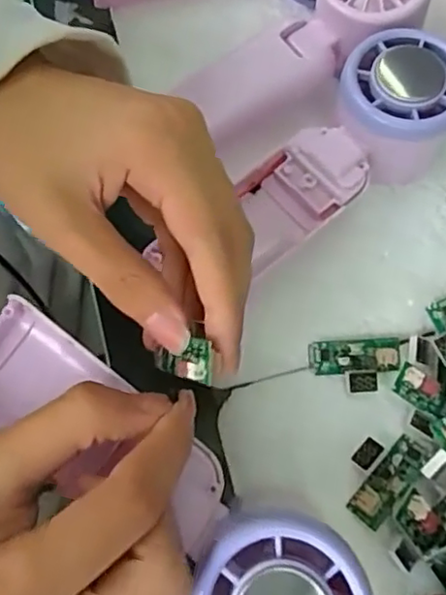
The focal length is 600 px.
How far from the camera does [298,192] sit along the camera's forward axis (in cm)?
27.5

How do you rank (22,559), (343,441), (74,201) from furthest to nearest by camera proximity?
(343,441), (74,201), (22,559)

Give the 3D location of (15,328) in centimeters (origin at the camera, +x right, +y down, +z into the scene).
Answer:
(-8.1, 1.1, 23.5)

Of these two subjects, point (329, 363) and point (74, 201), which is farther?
point (329, 363)

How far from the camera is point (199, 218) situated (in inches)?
7.81

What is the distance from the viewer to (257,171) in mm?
278

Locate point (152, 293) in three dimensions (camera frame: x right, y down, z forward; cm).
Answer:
(-2.5, -0.3, 21.3)

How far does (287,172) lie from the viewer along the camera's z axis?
10.96 inches

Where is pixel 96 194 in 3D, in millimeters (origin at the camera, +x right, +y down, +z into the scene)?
(-46, -38, 209)

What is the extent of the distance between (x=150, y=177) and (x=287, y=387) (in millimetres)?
123

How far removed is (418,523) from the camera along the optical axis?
0.242 meters

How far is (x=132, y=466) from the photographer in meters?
0.195

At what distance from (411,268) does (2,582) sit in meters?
0.209

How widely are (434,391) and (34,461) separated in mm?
158

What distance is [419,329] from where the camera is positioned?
10.94 inches

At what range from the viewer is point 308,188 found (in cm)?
27.6

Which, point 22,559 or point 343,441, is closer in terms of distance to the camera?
point 22,559

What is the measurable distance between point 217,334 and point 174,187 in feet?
0.173

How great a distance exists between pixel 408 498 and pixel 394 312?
0.078 m

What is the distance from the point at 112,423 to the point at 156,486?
0.089ft

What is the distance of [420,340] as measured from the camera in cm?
27.4

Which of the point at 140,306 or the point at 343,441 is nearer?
the point at 140,306

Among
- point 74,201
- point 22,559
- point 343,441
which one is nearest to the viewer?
point 22,559
